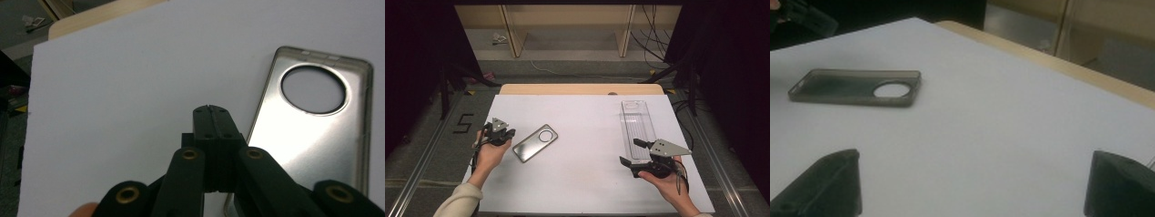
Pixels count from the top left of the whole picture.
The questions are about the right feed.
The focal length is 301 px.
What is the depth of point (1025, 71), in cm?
45.7
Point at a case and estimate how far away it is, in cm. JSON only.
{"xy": [856, 89], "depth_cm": 40.5}
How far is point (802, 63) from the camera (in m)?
0.47
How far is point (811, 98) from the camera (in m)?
0.38
